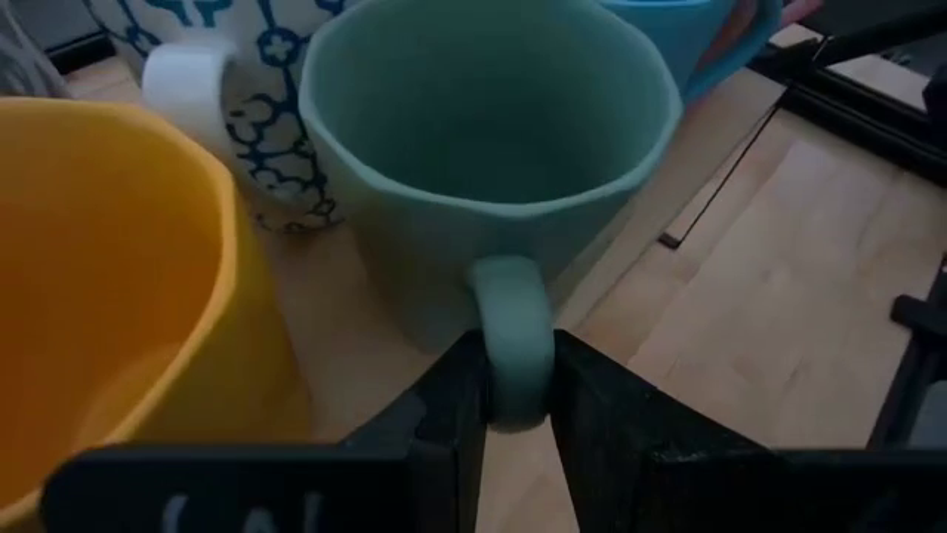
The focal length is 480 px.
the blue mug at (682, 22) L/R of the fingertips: right
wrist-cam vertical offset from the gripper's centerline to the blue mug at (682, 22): 7.9 cm up
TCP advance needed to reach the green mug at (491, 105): 6.4 cm
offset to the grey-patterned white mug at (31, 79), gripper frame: 11.9 cm to the left, 6.0 cm up and 2.8 cm forward
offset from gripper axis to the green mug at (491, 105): 0.6 cm to the left and 5.3 cm up
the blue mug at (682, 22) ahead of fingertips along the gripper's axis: 8.0 cm
